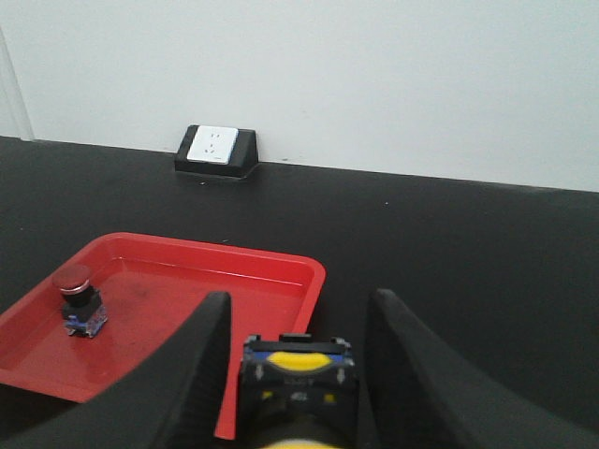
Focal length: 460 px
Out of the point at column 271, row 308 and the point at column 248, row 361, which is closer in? The point at column 248, row 361.
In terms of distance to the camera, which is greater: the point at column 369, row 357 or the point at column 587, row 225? The point at column 587, row 225.
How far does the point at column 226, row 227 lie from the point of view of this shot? About 73.4 centimetres.
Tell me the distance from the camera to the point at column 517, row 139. About 81.8 centimetres.
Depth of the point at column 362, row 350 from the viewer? About 50.0 centimetres.
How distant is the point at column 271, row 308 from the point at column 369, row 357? About 45.5 centimetres.
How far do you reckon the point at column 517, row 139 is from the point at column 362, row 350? About 52.5 centimetres.
